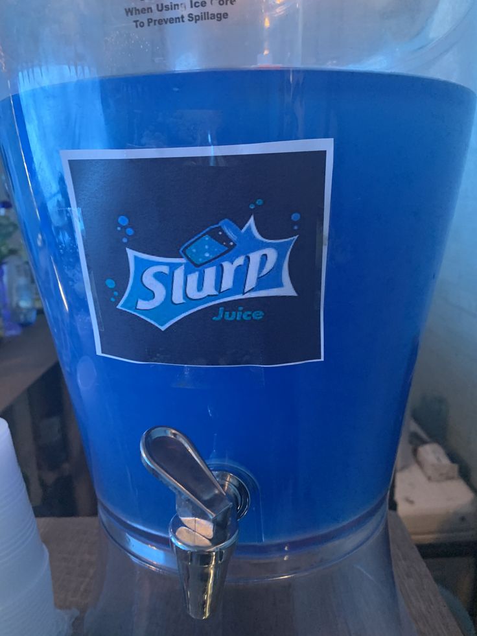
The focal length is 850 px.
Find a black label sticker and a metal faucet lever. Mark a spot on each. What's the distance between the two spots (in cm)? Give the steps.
Black label sticker: at (204, 250), depth ≈ 40.5 cm
Metal faucet lever: at (196, 515), depth ≈ 41.9 cm
Difference across the image ≈ 12.9 cm
Depth difference = 41.9 − 40.5 = 1.4 cm
Distance = √(difference across the image² + depth difference²) = √(12.9² + 1.4²) = 13.0 cm
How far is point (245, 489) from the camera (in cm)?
45.2
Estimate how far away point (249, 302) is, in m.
0.414
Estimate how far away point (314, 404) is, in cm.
44.4
